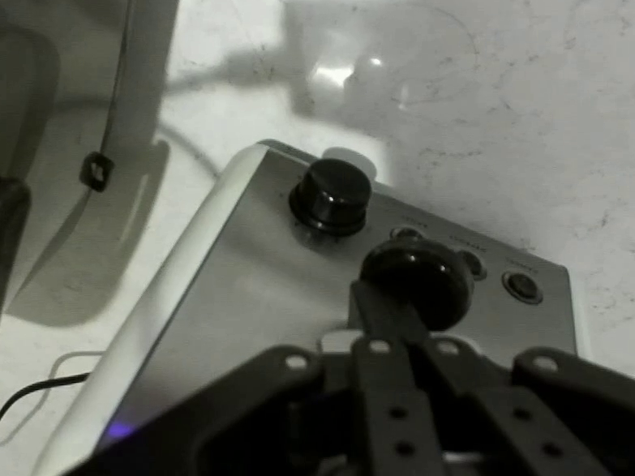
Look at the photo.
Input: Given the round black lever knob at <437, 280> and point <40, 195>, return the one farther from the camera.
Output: point <40, 195>
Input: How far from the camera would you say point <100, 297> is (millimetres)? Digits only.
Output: 375
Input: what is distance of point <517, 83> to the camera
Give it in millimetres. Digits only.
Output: 231
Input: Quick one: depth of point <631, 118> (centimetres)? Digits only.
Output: 23.0
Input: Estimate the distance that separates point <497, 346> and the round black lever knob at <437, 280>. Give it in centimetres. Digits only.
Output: 5.4
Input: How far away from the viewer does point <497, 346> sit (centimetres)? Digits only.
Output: 20.1
